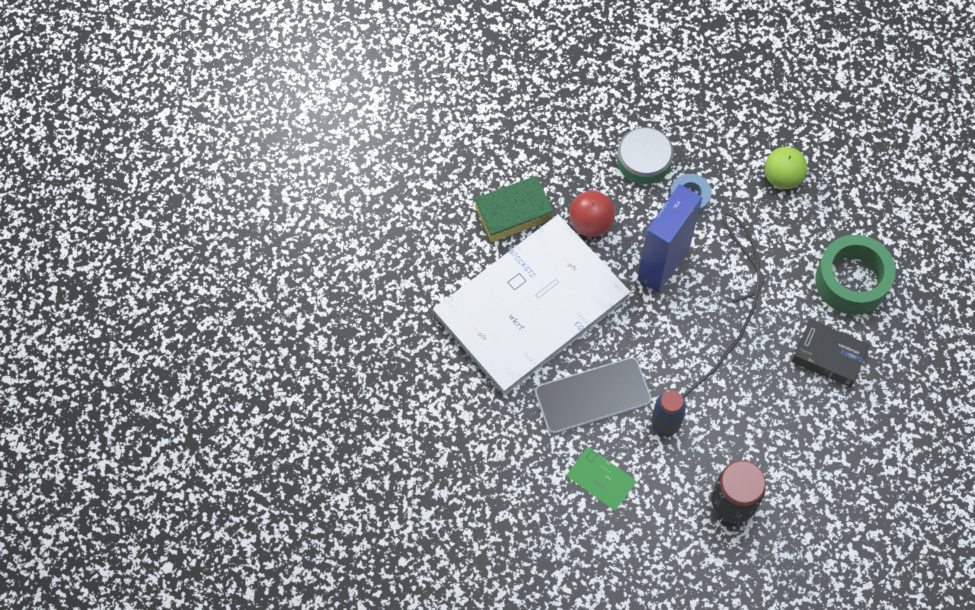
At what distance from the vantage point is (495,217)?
91.22 inches

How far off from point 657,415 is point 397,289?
0.439 m

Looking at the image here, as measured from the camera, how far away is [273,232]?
234.8 cm

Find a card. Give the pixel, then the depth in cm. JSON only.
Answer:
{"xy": [601, 478], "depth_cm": 218.9}

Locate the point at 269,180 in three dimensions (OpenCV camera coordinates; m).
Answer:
(-0.337, -0.193, 2.382)

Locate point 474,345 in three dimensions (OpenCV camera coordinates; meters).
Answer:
(-0.019, 0.058, 2.246)

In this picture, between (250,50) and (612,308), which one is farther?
(250,50)

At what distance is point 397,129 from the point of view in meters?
2.413

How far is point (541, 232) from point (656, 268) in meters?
0.193

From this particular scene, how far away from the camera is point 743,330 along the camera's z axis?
2267 millimetres

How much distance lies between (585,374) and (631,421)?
0.096 m

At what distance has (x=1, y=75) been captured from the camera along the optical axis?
2.463 m

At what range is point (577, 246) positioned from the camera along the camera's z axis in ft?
7.559

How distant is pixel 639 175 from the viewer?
2.340 m

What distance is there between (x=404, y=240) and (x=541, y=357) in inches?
11.26

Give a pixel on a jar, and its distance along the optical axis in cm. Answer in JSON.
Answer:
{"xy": [738, 492], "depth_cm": 207.6}

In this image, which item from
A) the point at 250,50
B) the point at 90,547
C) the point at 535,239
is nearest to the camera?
the point at 90,547

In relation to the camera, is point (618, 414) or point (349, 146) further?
point (349, 146)

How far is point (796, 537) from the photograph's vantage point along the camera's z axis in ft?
7.059
